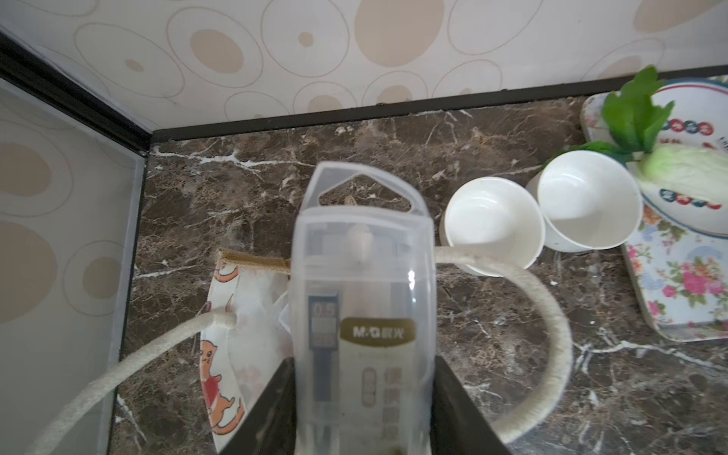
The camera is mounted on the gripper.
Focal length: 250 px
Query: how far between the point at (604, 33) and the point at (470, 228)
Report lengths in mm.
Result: 293 mm
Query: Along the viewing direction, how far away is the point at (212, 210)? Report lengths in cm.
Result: 37.2 cm
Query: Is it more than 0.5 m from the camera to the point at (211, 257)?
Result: no
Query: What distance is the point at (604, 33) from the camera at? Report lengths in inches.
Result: 12.9 in
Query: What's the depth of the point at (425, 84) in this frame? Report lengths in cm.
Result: 38.4 cm
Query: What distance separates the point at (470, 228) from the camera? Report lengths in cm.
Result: 32.4 cm
